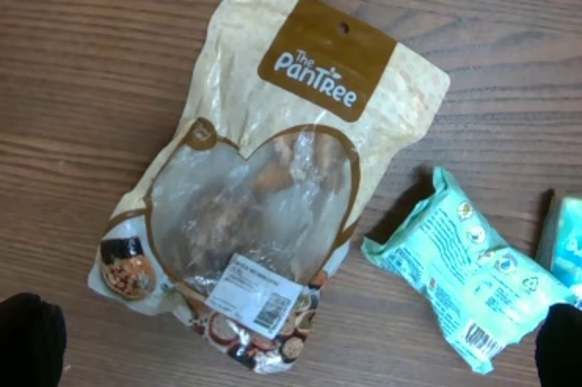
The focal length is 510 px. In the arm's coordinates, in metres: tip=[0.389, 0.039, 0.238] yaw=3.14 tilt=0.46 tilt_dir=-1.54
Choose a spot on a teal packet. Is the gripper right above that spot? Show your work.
Teal packet: pixel (487, 285)
Where the gripper would land: (298, 201)
Error right in the image ≈ 0.115 m
Error up in the image ≈ -0.050 m
Image right, in the arm's axes = (cos(yaw), sin(yaw)) = (cos(3.14), sin(3.14)) = (-1.000, 0.002)
Image up, in the arm's axes = (-sin(yaw), cos(yaw)) = (-0.002, -1.000)
Move = error right × image right + error up × image up = 0.115 × (-1.000, 0.002) + (-0.050) × (-0.002, -1.000) = (-0.115, 0.050) m
New position = tip + move = (0.389, 0.039) + (-0.115, 0.050) = (0.274, 0.089) m
Length of the move = √((-0.115)² + 0.050²) = 0.125 m
Lined up (within 0.02 m)? 0.125 ≥ 0.02, so no
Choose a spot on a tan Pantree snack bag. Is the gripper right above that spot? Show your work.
Tan Pantree snack bag: pixel (316, 96)
Where the gripper would land: (298, 201)
Error right in the image ≈ 0.010 m
Error up in the image ≈ 0.064 m
Image right, in the arm's axes = (cos(yaw), sin(yaw)) = (cos(3.14), sin(3.14)) = (-1.000, 0.002)
Image up, in the arm's axes = (-sin(yaw), cos(yaw)) = (-0.002, -1.000)
Move = error right × image right + error up × image up = 0.010 × (-1.000, 0.002) + 0.064 × (-0.002, -1.000) = (-0.010, -0.064) m
New position = tip + move = (0.389, 0.039) + (-0.010, -0.064) = (0.379, -0.025) m
Length of the move = √((-0.010)² + (-0.064)²) = 0.065 m
Lined up (within 0.02 m)? 0.065 ≥ 0.02, so no
